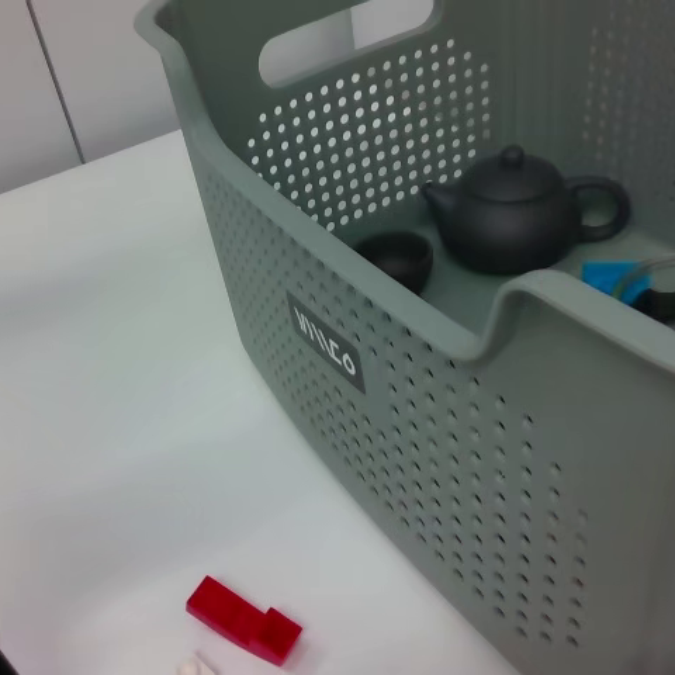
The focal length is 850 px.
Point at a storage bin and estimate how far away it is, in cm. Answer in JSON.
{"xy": [391, 422], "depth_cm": 30.7}
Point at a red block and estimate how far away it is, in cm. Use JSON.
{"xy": [243, 620], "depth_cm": 35.4}
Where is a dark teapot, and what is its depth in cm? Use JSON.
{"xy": [518, 210], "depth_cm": 48.1}
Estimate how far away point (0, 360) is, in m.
0.538
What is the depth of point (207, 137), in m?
0.359
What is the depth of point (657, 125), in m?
0.469
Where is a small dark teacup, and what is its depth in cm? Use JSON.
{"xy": [394, 258], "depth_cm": 51.0}
